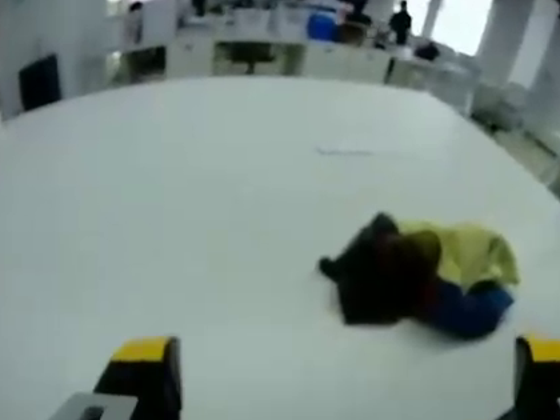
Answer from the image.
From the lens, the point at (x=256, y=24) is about 2000 mm away.
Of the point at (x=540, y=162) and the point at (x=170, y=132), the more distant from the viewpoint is the point at (x=540, y=162).
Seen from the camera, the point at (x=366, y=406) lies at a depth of 229 mm.
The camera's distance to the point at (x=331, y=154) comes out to 598 mm.
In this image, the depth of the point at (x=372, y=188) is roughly 514 mm.
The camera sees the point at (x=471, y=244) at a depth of 289 mm.
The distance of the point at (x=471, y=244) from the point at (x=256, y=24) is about 2376 mm.
